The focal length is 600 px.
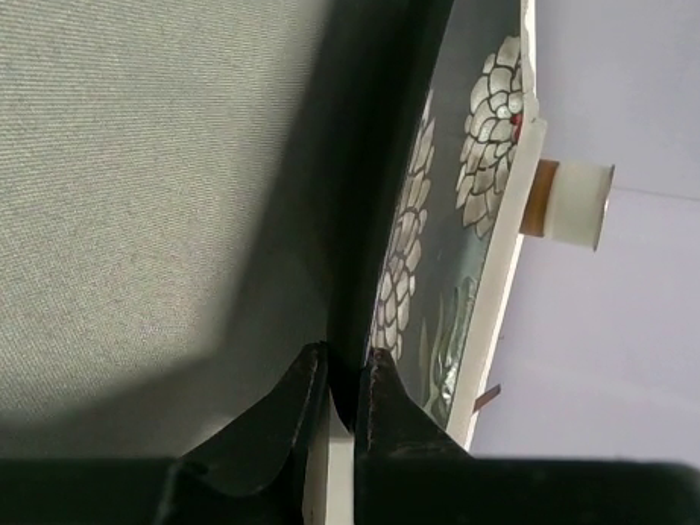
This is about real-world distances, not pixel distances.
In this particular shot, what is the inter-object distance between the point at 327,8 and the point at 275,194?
2.00 inches

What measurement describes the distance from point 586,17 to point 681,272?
1.123 feet

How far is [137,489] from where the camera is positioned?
1.35 inches

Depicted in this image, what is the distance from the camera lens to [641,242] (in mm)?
702

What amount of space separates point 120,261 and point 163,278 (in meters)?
0.01

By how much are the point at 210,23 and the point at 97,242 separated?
0.05m

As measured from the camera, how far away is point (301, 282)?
0.18 m

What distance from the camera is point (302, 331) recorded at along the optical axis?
0.18m

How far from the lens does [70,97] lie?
3.62 inches

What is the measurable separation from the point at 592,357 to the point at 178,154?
2.154 feet

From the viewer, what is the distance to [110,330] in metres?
0.11

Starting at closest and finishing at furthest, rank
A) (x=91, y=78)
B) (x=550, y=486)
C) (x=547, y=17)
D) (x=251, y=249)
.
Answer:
(x=550, y=486) → (x=91, y=78) → (x=251, y=249) → (x=547, y=17)

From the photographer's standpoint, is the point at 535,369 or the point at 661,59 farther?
the point at 535,369

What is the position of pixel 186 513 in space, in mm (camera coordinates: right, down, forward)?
(-12, 18, 42)

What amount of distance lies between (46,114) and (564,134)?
649mm

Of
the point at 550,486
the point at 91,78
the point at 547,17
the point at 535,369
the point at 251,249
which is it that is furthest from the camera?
the point at 535,369

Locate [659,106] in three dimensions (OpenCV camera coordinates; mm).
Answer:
(296, -149, 563)

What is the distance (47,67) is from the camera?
0.09 m

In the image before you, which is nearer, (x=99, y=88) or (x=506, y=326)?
(x=99, y=88)

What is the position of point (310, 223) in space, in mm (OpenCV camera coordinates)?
(-11, -11, 173)

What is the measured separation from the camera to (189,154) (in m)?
0.12

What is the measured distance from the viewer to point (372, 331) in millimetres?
138

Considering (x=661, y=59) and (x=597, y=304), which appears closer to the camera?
(x=661, y=59)
